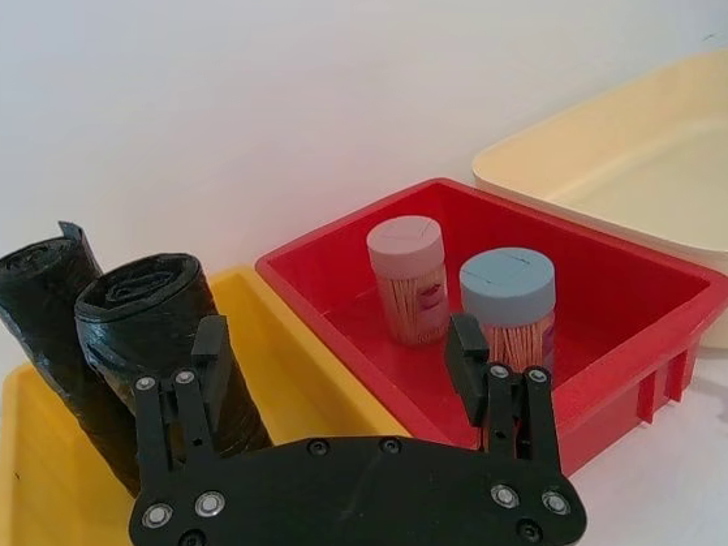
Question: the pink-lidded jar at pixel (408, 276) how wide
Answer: Around 45 mm across.

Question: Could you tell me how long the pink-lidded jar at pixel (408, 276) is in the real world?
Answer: Roughly 87 mm at its longest.

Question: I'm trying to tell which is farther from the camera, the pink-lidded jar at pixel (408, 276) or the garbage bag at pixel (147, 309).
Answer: I'd go with the pink-lidded jar.

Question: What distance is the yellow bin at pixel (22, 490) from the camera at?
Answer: The camera is 246 mm from the yellow bin at pixel (22, 490).

